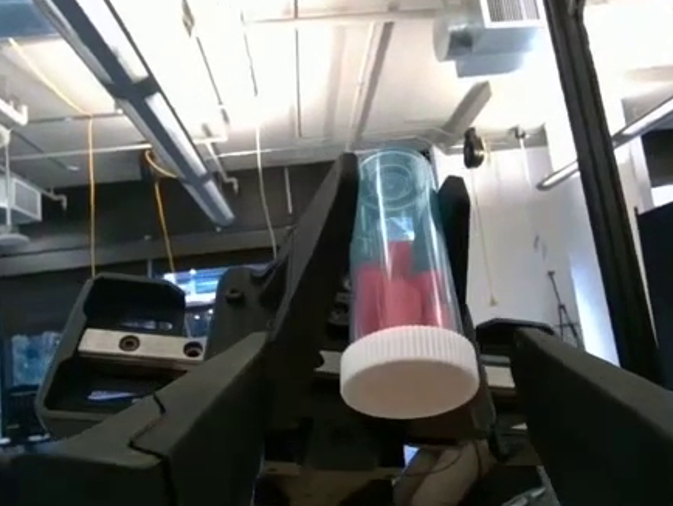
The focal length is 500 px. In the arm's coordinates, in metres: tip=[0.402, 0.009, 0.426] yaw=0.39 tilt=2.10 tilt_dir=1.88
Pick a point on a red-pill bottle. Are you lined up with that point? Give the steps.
Red-pill bottle: pixel (405, 298)
Going straight down, the gripper lands at: (391, 353)
Offset right in the picture ≈ 0.004 m
Offset up in the picture ≈ -0.011 m, after correcting for the viewing angle (in raw pixels, the point is above the landing spot)
Picture right, in the arm's axes = (cos(yaw), sin(yaw)) = (cos(0.39), sin(0.39)) = (0.925, 0.380)
Picture up, in the arm's axes = (-sin(yaw), cos(yaw)) = (-0.380, 0.925)
Move = offset right × picture right + offset up × picture up = 0.004 × (0.925, 0.380) + (-0.011) × (-0.380, 0.925) = (0.008, -0.009) m
Goal = tip + move = (0.402, 0.009) + (0.008, -0.009) = (0.410, 0.000) m
Length of the move = √(0.008² + (-0.009)²) = 0.012 m
Lined up (within 0.02 m)? 0.012 < 0.02, so yes
